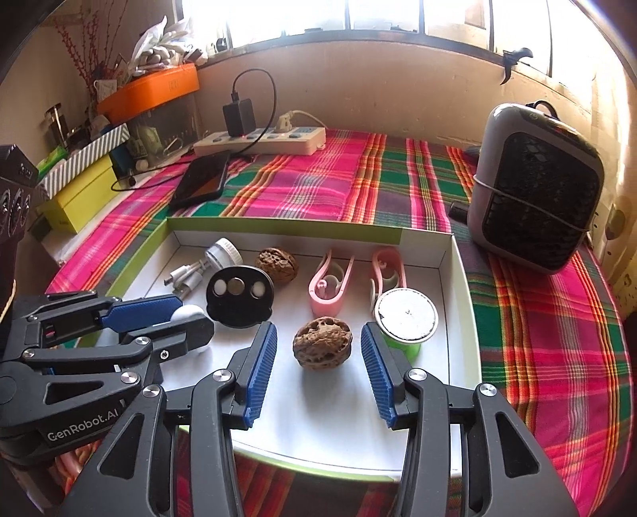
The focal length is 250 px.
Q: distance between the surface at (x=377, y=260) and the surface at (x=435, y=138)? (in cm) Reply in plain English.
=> Measured in 3D, the distance from the surface at (x=377, y=260) to the surface at (x=435, y=138) is 39.3 centimetres.
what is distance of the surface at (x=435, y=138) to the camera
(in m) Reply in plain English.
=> The camera sees the surface at (x=435, y=138) at a depth of 0.394 metres.
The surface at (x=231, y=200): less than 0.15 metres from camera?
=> no
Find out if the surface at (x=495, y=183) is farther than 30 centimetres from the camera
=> no
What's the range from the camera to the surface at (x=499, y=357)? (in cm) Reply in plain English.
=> In camera coordinates, the surface at (x=499, y=357) has a depth of 12.1 centimetres.
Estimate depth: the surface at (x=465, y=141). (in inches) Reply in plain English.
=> In this image, the depth of the surface at (x=465, y=141) is roughly 14.6 inches.
